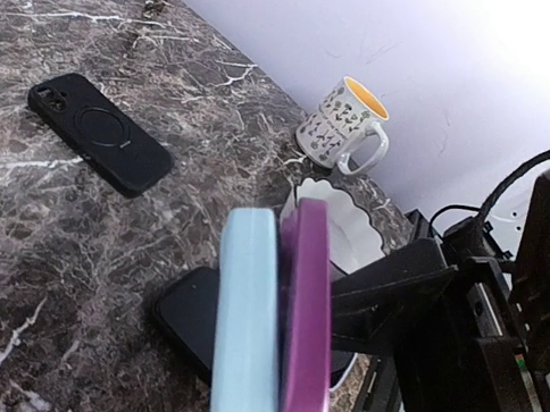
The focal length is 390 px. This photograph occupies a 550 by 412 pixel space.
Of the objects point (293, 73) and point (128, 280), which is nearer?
point (128, 280)

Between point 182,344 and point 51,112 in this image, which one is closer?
point 182,344

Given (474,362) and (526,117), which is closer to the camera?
(474,362)

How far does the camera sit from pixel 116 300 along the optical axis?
25.2cm

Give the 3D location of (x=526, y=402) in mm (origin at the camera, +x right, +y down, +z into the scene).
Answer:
(85, 63, 100)

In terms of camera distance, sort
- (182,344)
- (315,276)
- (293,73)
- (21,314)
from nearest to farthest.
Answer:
(315,276) < (21,314) < (182,344) < (293,73)

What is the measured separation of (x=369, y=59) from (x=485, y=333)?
0.648 metres

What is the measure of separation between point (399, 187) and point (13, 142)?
66.5cm

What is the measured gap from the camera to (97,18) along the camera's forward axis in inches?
18.43

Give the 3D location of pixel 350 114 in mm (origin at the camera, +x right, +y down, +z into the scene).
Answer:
(104, -126, 518)

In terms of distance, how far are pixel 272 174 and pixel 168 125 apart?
5.55 inches

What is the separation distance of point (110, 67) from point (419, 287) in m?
0.420

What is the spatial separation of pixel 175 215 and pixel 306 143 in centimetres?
28.3

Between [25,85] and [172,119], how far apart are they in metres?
0.169

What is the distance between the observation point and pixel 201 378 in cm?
25.2

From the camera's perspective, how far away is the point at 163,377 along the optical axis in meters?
0.237

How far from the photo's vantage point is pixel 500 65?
58.2 cm

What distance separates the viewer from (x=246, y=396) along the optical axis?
5.8 cm

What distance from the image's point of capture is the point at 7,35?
33.7 centimetres

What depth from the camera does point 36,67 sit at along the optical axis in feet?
1.110

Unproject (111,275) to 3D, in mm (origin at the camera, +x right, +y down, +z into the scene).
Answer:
(-118, 49, 262)

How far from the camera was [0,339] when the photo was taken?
0.182 m

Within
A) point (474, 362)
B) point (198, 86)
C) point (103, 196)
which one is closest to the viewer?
point (474, 362)
